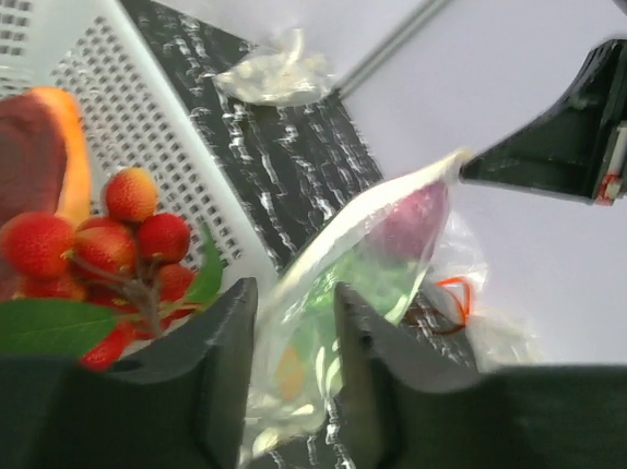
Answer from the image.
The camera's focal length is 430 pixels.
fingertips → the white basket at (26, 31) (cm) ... 38
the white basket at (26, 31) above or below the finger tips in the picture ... above
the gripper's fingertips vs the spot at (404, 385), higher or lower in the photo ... higher
